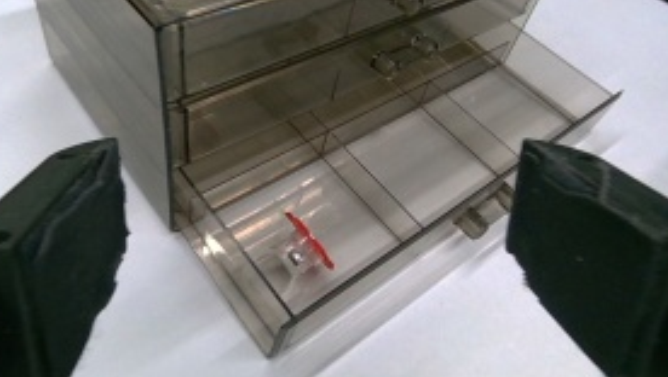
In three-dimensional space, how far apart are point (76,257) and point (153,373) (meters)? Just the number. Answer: 0.123
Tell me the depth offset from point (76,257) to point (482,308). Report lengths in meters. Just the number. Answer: 0.150
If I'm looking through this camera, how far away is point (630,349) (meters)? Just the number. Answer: 0.078
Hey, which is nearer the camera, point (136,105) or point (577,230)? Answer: point (577,230)
